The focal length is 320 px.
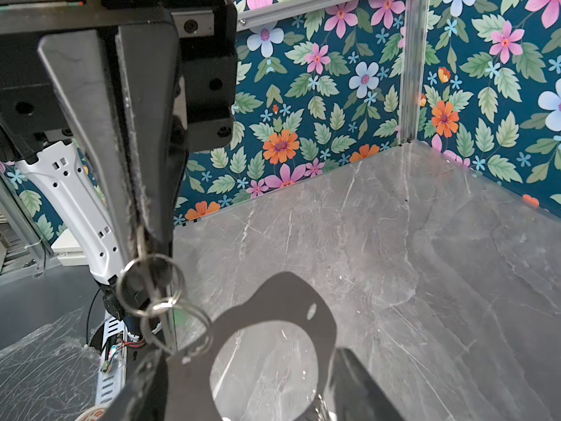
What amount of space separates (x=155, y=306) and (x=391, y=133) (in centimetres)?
97.9

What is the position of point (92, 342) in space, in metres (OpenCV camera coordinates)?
(-0.330, 0.215, 0.551)

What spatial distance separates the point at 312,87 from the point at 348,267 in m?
0.438

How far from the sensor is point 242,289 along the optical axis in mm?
610

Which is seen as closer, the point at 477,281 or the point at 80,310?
the point at 477,281

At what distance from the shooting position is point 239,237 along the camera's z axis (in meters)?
0.715

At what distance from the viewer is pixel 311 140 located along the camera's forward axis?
2.907ft

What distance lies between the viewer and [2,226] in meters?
0.795

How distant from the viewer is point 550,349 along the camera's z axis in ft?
1.566

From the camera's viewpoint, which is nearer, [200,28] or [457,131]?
[200,28]

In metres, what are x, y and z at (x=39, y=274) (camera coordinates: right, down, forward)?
(-0.554, 0.137, 0.697)

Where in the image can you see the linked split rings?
(150, 283)

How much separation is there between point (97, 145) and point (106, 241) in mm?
398

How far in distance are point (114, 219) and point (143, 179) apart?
14 millimetres

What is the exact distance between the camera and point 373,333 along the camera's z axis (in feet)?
1.706

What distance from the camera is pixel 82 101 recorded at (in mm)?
93

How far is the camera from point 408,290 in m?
0.568

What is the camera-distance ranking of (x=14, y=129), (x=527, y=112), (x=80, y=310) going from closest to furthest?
1. (x=14, y=129)
2. (x=80, y=310)
3. (x=527, y=112)
